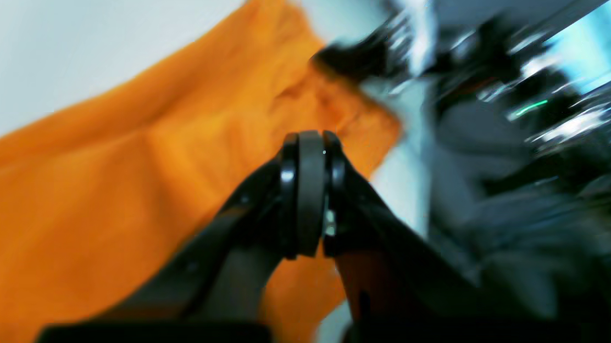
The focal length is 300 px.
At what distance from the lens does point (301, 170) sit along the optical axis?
3.69 inches

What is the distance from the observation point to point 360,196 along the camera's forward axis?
85 millimetres

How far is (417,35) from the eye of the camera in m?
0.313

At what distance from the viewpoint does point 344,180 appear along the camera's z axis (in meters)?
0.093

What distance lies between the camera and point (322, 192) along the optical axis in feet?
0.310

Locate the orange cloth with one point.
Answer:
(86, 202)

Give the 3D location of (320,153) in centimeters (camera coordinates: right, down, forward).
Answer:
(0.5, -0.6, 9.7)

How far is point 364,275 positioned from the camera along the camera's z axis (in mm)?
78

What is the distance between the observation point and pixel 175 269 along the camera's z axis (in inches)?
2.38

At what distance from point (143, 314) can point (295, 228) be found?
5.4 centimetres

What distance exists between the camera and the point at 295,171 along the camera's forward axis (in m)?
0.096

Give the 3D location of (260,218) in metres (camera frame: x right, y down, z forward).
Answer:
(-0.012, 0.013, 0.081)
